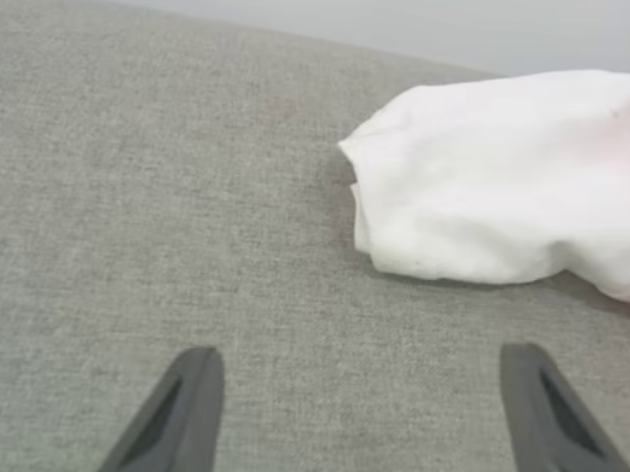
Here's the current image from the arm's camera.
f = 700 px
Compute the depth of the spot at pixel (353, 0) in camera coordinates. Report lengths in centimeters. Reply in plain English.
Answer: From the lens, the spot at pixel (353, 0) is about 48.8 cm away.
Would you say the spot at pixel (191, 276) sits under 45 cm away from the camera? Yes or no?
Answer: yes
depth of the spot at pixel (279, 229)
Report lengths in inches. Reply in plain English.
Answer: The depth of the spot at pixel (279, 229) is 8.2 in.
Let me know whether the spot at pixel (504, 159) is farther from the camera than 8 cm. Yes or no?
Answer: yes
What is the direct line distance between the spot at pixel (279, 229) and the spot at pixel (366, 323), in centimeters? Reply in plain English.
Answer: As the crow flies, the spot at pixel (279, 229) to the spot at pixel (366, 323) is 4.2 cm.
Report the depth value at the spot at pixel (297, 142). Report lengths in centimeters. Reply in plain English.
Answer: Seen from the camera, the spot at pixel (297, 142) lies at a depth of 24.6 cm.
